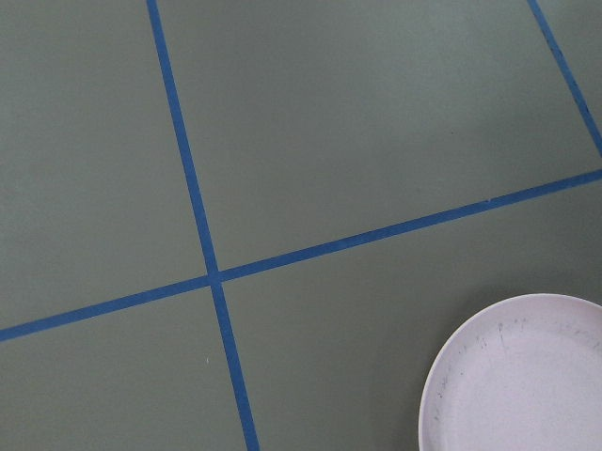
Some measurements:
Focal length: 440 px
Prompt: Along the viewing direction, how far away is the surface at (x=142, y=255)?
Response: Roughly 39 cm from the viewpoint.

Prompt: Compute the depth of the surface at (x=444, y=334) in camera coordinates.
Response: Its depth is about 39 cm.

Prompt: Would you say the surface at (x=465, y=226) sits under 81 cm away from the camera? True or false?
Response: True.

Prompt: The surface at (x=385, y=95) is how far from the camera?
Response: 44 cm or so.

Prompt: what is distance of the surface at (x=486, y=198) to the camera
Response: 42 cm, roughly.

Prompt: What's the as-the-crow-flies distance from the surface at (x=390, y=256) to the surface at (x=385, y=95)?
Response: My estimate is 17 cm.

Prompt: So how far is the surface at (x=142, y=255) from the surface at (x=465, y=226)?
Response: It comes to 30 cm.

